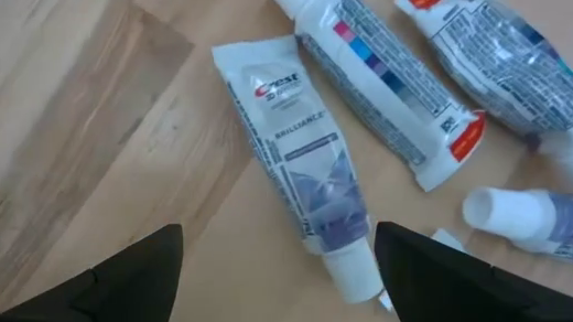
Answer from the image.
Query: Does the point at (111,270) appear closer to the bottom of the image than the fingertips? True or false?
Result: True
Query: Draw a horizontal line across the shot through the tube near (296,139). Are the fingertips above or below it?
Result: Below
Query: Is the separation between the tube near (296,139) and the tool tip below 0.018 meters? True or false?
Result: False
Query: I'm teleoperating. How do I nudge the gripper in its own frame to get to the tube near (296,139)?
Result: 0.005 meters right / 0.024 meters up / 0.021 meters forward
